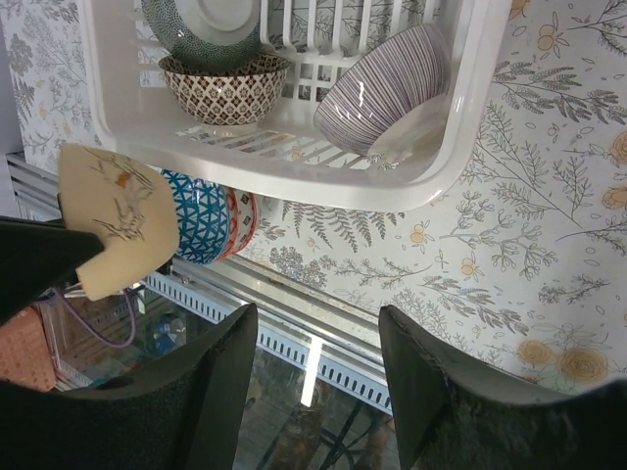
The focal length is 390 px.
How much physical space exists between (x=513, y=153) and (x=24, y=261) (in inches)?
14.17

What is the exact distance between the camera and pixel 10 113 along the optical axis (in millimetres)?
673

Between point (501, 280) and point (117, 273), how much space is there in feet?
1.088

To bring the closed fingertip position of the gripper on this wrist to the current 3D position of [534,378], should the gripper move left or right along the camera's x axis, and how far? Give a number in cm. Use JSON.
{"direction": "right", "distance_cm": 3.8}

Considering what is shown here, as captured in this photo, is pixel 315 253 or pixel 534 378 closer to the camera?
pixel 534 378

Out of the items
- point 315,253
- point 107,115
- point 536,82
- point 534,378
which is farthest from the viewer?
point 315,253

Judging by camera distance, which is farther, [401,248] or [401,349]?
[401,248]

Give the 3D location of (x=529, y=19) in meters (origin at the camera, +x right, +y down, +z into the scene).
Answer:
(0.165, -0.171, 0.293)

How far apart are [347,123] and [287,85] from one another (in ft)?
0.517

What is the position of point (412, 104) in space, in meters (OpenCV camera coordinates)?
(0.064, -0.090, 0.253)

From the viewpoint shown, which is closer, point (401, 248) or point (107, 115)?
point (107, 115)

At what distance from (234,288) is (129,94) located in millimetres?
285

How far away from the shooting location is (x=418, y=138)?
0.876 feet

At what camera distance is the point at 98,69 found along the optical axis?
31.7 centimetres

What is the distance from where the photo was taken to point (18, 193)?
0.723 meters

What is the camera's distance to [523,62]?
0.304 m

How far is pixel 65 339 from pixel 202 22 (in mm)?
821

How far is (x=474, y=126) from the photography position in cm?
20.3

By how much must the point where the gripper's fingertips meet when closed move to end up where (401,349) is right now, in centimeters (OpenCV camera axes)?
(2.5, 1.2, -4.1)

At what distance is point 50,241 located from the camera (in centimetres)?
20.9

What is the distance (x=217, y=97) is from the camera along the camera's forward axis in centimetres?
31.3

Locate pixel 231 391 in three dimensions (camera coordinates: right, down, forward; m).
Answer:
(-0.024, 0.044, 0.110)

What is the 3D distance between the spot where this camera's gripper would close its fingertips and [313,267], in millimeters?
317

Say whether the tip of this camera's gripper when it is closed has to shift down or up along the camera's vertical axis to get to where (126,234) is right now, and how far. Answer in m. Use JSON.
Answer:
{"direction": "up", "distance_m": 0.022}

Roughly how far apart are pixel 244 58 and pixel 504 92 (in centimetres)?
23.2

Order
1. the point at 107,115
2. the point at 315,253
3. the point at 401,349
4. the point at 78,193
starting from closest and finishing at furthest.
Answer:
the point at 401,349
the point at 78,193
the point at 107,115
the point at 315,253

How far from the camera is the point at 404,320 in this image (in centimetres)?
10.9
